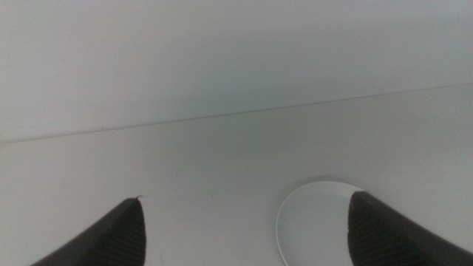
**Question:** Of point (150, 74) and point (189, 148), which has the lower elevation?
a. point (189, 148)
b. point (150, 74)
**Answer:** a

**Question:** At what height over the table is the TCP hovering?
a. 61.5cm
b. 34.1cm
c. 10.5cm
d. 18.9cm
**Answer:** b

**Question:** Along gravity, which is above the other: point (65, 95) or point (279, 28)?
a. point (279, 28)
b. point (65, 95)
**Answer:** a

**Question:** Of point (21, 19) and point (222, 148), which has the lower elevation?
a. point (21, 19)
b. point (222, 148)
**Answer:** b

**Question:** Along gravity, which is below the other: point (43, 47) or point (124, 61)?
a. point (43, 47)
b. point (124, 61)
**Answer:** b

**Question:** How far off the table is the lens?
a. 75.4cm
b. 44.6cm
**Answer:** b

